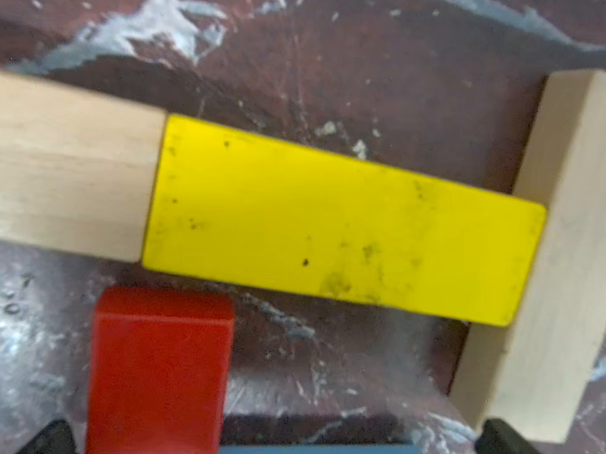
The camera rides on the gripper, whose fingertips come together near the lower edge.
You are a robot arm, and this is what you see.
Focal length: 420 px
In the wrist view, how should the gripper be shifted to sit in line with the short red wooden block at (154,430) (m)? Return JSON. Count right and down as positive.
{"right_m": -0.027, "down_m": -0.003}
